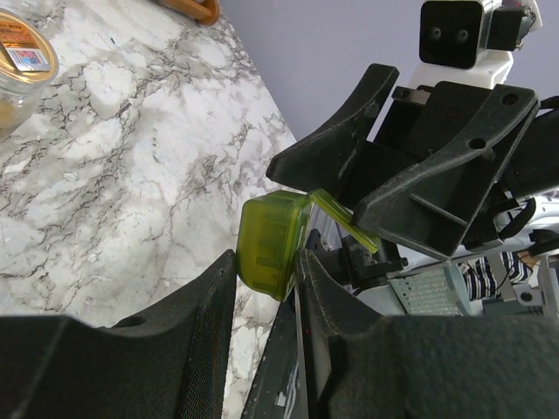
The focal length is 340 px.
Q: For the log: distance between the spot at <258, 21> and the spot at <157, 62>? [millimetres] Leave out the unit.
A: 330
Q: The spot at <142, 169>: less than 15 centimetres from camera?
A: no
